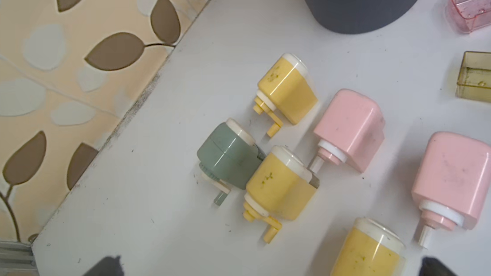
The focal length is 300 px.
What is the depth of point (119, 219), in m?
0.516
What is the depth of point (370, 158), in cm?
35.2
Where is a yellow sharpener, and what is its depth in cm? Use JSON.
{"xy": [370, 262], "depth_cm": 24.9}
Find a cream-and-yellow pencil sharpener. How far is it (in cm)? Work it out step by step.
Pixel: (284, 91)
Opposite edges: (253, 108), (310, 78)
Size in the image = √((310 - 253)² + (108 - 78)²) = 64 px
True size ≈ 8.3 cm
Depth = focal length × true size / size in the image = 300 × 8.3 / 64 = 38.9 cm
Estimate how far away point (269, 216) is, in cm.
34.5
